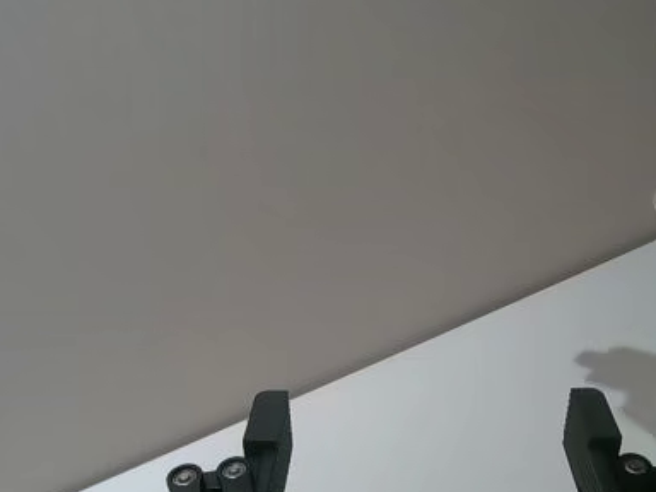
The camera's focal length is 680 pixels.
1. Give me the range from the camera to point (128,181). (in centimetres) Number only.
36.1
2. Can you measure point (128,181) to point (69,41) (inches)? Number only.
2.8
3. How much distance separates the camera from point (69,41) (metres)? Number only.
0.334
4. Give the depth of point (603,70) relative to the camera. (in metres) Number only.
0.424
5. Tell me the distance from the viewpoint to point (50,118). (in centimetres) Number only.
34.1
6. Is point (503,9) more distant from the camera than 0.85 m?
No.
